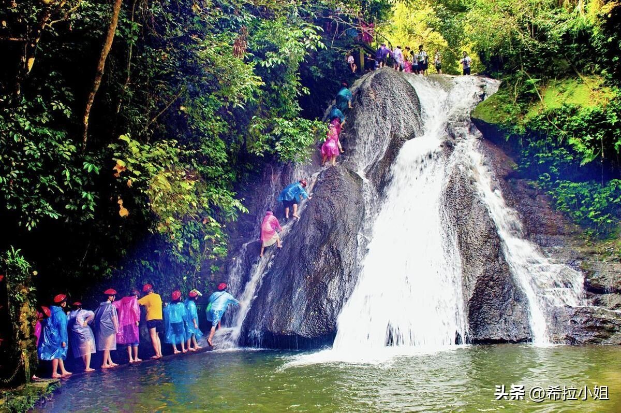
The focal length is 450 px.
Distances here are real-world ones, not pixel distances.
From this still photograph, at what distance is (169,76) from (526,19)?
1125cm

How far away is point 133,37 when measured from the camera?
32.2ft

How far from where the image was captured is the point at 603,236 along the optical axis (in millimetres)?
10492

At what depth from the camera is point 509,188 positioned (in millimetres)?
12062

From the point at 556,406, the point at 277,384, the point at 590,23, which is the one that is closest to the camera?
the point at 556,406

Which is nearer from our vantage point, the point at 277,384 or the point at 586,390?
the point at 586,390

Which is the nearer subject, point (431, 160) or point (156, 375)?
point (156, 375)

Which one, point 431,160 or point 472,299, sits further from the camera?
point 431,160

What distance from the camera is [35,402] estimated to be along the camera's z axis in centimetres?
621

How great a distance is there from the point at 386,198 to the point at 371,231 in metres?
1.50

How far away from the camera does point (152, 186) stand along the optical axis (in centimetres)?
913

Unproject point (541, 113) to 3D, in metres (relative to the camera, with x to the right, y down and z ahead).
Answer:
(6.50, -2.62, 12.61)

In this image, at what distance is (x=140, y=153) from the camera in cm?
923

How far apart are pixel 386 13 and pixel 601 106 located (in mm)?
11269

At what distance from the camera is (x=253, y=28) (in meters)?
14.0

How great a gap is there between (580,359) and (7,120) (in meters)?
10.3

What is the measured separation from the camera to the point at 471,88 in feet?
56.1

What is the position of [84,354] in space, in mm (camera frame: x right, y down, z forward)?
(-4569, 2977, 9031)

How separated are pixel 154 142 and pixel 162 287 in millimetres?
3884

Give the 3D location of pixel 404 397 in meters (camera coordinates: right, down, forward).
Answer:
(1.15, 2.33, 5.47)

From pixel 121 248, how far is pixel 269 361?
14.6 feet

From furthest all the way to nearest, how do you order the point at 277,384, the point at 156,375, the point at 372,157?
the point at 372,157 > the point at 156,375 > the point at 277,384

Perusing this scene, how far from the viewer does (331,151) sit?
49.9 feet
